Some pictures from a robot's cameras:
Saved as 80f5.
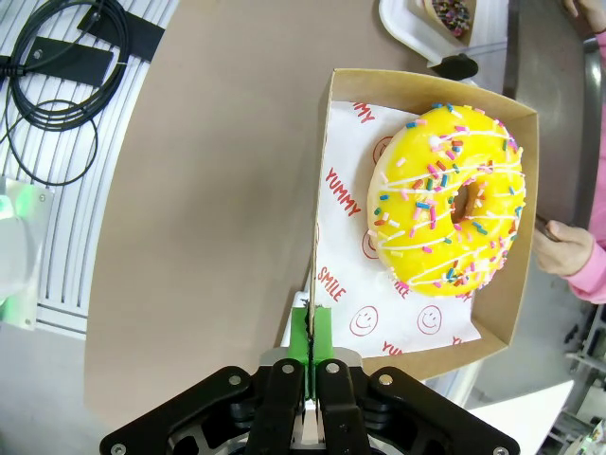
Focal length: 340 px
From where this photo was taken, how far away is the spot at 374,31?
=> About 437 millimeters.
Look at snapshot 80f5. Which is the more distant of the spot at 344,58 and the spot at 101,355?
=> The spot at 344,58.
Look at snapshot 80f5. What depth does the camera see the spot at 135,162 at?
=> About 354 millimeters.
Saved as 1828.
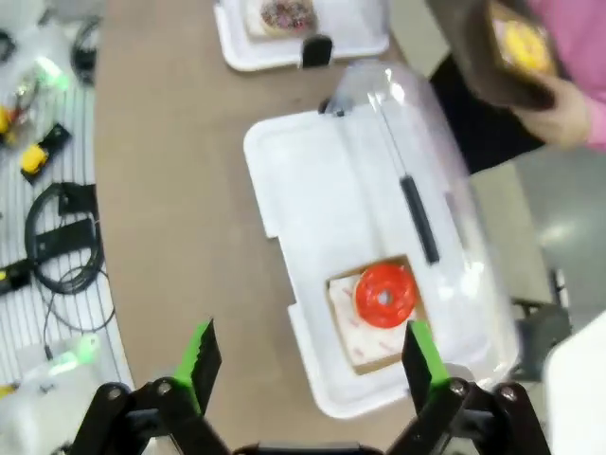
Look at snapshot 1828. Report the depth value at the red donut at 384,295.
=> About 474 millimeters.
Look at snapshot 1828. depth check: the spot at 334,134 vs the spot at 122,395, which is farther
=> The spot at 334,134.
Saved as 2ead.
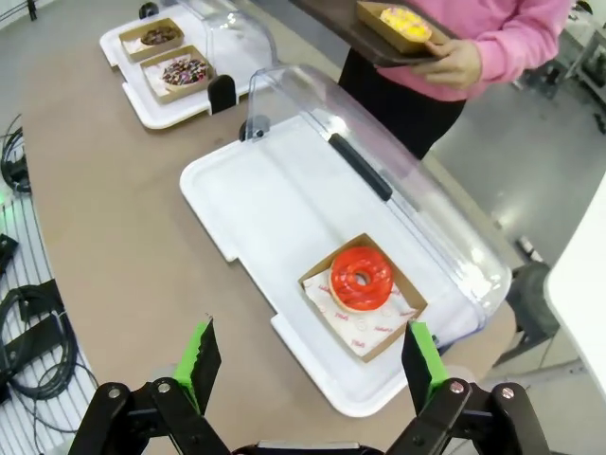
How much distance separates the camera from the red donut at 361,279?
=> About 481 millimeters.
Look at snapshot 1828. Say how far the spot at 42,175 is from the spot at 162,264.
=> About 449 millimeters.
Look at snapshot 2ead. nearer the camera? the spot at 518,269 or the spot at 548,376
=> The spot at 548,376.
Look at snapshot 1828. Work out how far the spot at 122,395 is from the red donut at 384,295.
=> About 425 millimeters.
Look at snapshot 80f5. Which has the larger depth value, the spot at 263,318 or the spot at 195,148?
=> The spot at 263,318.
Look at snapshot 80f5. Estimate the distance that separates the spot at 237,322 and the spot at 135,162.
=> About 238 millimeters.
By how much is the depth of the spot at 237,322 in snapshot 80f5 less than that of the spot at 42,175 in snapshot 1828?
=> 176 millimeters.
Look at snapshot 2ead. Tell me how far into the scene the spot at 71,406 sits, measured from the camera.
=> About 470 millimeters.
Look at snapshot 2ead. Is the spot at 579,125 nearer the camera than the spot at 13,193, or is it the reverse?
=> The spot at 13,193.
